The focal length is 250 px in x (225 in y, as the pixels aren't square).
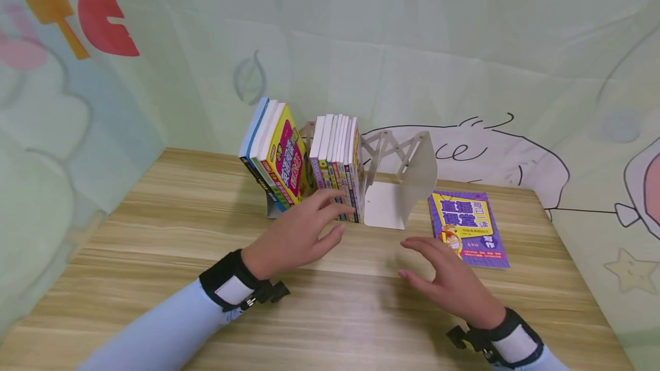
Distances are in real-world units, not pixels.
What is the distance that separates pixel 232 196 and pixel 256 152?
0.240m

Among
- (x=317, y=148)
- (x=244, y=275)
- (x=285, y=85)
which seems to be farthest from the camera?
(x=285, y=85)

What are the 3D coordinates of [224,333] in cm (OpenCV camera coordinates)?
(-18.0, 25.4, 39.1)

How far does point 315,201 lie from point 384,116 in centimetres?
29.3

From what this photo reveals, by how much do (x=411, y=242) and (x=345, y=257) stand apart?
16.3 cm

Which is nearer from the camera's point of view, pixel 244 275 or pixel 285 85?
pixel 244 275

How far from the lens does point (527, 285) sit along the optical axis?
0.521 meters

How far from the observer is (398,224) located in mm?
580

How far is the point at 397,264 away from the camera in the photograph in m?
0.518

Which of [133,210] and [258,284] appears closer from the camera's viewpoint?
[258,284]

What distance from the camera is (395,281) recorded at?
49.9 centimetres

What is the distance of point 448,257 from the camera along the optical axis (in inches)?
14.70

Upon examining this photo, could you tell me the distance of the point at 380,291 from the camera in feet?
1.567

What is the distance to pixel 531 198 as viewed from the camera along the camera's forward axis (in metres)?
0.677

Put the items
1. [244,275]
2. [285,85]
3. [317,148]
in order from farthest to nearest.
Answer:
[285,85] → [317,148] → [244,275]

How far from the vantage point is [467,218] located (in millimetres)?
597

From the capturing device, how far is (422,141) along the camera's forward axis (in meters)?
0.531

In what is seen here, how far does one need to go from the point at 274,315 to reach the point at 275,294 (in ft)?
0.312

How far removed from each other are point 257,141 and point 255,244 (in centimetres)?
17.2

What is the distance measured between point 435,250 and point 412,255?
0.154 m

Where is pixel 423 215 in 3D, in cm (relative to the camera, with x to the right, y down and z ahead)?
(19.8, 7.8, 59.9)

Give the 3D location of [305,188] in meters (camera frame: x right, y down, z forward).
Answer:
(-0.074, 0.007, 0.535)
